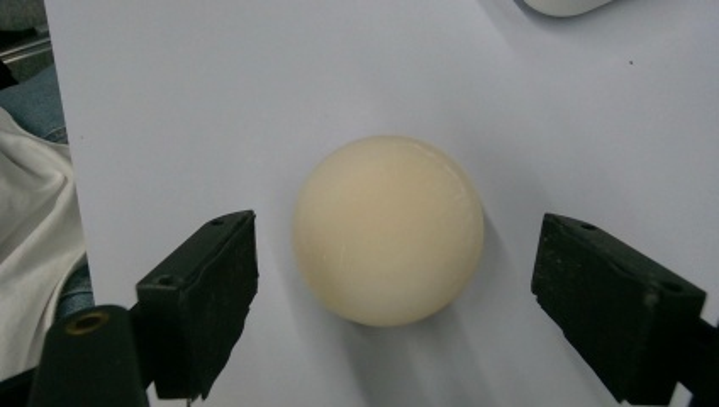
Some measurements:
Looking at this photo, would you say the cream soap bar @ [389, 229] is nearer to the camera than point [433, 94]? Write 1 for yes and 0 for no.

1

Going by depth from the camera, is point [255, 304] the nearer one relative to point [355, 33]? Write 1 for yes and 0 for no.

1

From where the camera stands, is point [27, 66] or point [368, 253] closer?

point [368, 253]

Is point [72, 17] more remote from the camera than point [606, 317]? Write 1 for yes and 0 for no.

1

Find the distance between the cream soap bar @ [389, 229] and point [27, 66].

114.9 centimetres

